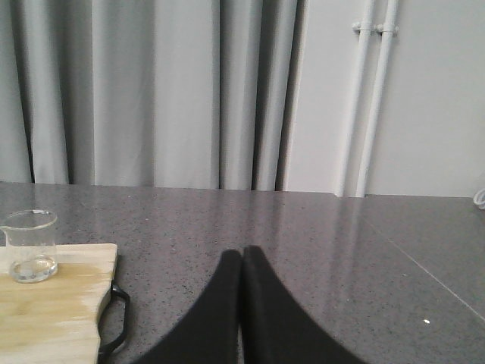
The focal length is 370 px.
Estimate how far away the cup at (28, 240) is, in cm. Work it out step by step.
Real span ≈ 7.5 cm
Edge pixels: (28, 210), (29, 282)
Span in pixels = √((29 − 28)² + (282 − 210)²) = 72 px
Distance = focal length × real span ÷ span in pixels = 370 × 7.5 ÷ 72 = 38.5 cm
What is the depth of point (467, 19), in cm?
77.0
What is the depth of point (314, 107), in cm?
77.8
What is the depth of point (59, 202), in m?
0.641
